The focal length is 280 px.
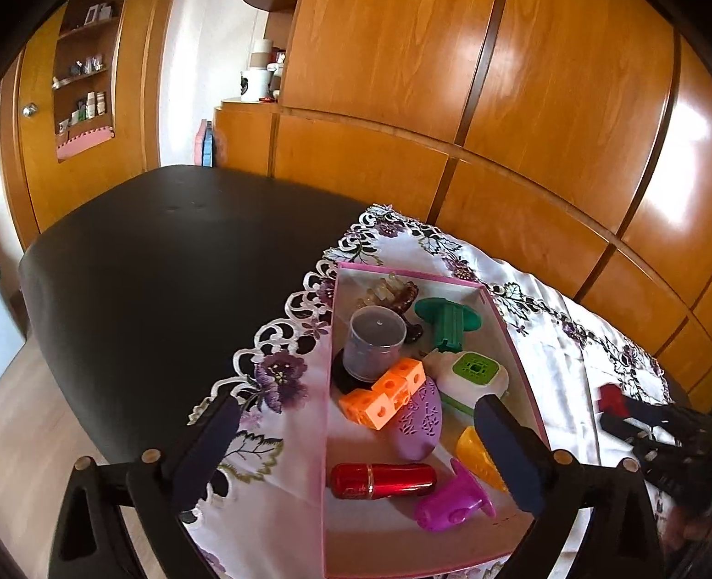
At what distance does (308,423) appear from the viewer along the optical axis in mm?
199

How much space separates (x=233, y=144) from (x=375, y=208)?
44.0 cm

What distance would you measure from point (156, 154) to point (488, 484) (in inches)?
81.36

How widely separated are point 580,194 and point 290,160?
0.614 m

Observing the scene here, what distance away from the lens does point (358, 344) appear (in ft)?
0.641

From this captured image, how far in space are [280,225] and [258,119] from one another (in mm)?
347

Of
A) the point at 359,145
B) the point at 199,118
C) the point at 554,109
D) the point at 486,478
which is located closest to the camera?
the point at 486,478

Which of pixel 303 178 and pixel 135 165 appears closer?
pixel 303 178

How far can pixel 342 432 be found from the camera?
0.196 metres

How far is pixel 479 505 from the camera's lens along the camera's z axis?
5.14 inches

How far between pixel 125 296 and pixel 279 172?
0.461m

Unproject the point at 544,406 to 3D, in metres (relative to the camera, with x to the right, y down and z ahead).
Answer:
(0.213, 0.127, 0.246)

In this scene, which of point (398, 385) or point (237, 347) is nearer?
point (398, 385)

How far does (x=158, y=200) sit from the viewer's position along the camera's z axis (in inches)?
17.90

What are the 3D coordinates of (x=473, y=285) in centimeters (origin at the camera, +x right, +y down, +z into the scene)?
(14.9, -0.7, 33.7)

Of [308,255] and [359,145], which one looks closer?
[308,255]

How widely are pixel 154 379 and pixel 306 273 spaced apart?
0.699 feet

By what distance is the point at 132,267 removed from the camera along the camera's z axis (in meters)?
0.298

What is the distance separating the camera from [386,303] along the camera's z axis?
24.7 cm

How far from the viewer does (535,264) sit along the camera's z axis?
506mm

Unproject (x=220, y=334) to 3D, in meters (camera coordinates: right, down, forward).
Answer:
(-0.132, 0.042, 0.249)

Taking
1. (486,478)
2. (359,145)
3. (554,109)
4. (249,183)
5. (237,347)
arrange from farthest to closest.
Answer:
(249,183) → (359,145) → (554,109) → (237,347) → (486,478)

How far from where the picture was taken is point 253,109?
556 mm
